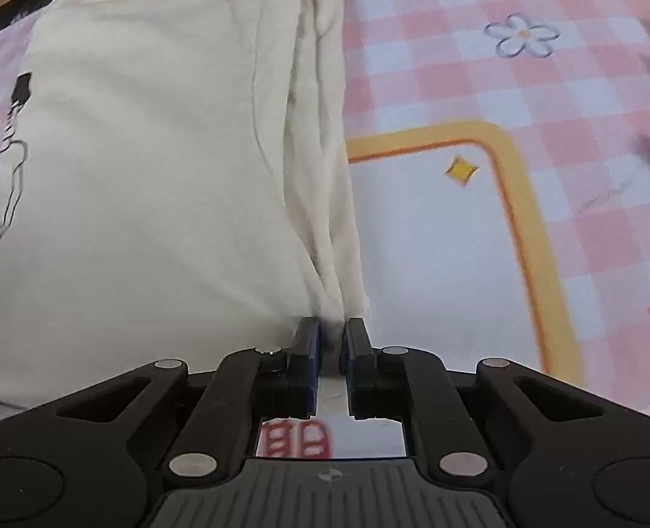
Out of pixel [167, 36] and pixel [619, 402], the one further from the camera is pixel [167, 36].
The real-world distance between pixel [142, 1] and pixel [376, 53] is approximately 16 cm.
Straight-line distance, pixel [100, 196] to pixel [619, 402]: 23 cm.
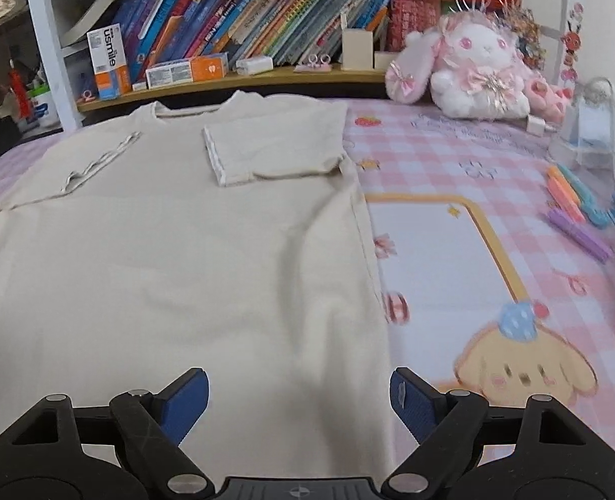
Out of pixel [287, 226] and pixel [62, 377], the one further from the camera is pixel [287, 226].
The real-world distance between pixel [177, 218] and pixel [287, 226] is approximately 10 cm.
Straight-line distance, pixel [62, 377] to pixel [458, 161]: 43 cm.
